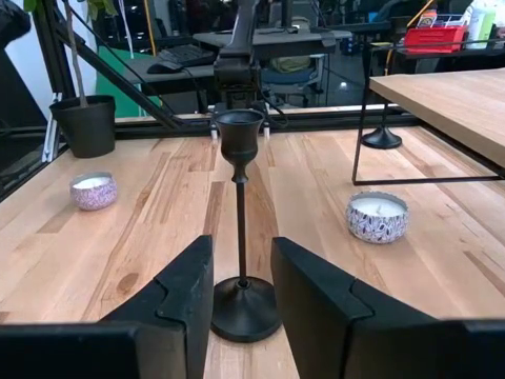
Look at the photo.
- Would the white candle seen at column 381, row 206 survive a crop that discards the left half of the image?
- Yes.
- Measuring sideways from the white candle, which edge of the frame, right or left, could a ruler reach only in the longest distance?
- Left.
